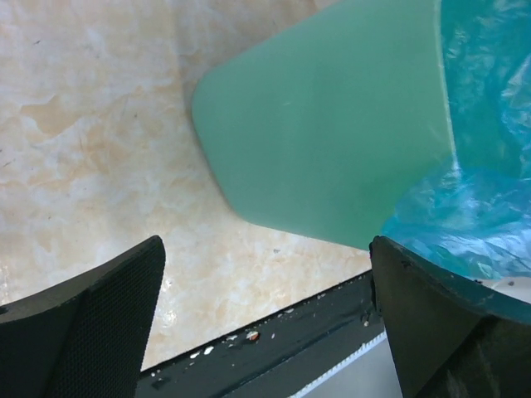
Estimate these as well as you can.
For the fingers to line up with the draped bag at x=509, y=148, the hand should shift 7 inches to the right.
The fingertips would come level with the draped bag at x=509, y=148 after a forward move of 4 inches.
